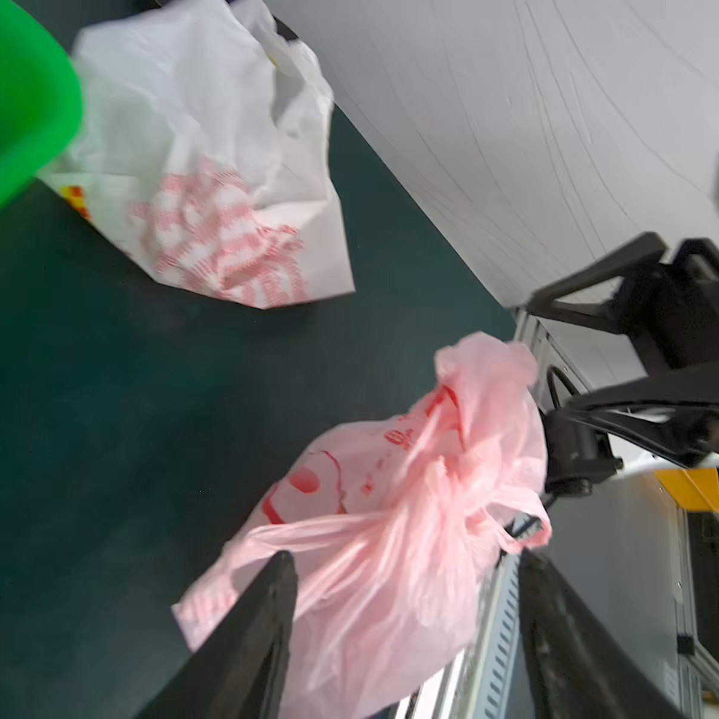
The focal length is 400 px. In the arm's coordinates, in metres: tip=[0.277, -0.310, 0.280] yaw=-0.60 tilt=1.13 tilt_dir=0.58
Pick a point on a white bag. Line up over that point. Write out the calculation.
White bag: at (194, 163)
Spot straight below the gripper: (171, 591)
Offset right in the picture ≈ -0.072 m, after correcting for the viewing angle (in raw pixels, the point is right of the landing spot)
Offset up in the picture ≈ 0.265 m
Picture right, in the arm's axes = (cos(yaw), sin(yaw)) = (cos(-0.60), sin(-0.60)) = (0.825, -0.565)
Picture up, in the arm's axes = (-sin(yaw), cos(yaw)) = (0.565, 0.825)
Move = offset right × picture right + offset up × picture up = -0.072 × (0.825, -0.565) + 0.265 × (0.565, 0.825) = (0.090, 0.259) m
Target = tip + move = (0.277, -0.310) + (0.090, 0.259) = (0.367, -0.051) m
Length of the move = √(0.090² + 0.259²) = 0.274 m
Lined up before the move (within 0.02 m)? 0.274 ≥ 0.02, so no
